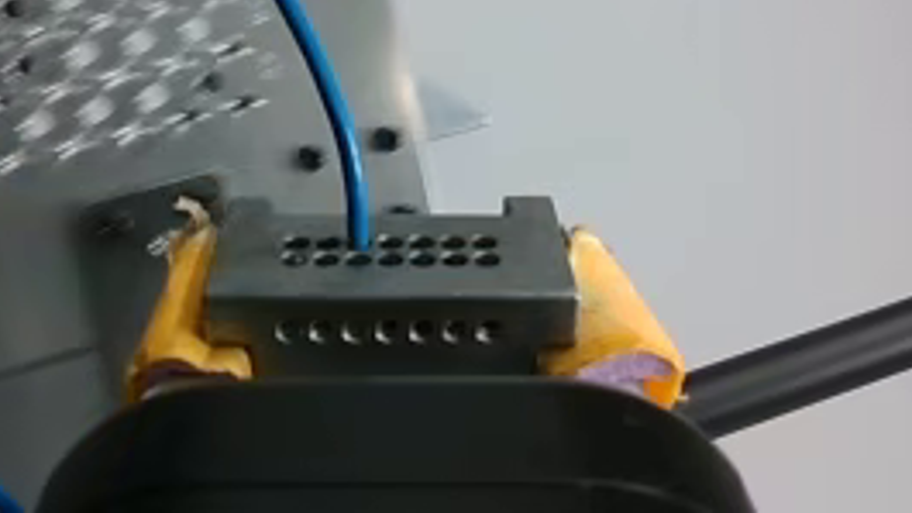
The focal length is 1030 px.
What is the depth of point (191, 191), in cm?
36.7
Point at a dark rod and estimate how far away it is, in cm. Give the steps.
Location: (896, 335)
Opposite edges: (886, 308), (907, 369)
Apparent size = √((907 - 886)² + (369 - 308)²) = 65 px
Actual size ≈ 2.8 cm
Distance from the camera = focal length × actual size / apparent size = 1030 × 2.8 / 65 = 44.4 cm
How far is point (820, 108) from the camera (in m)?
0.45
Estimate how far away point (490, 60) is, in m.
0.41
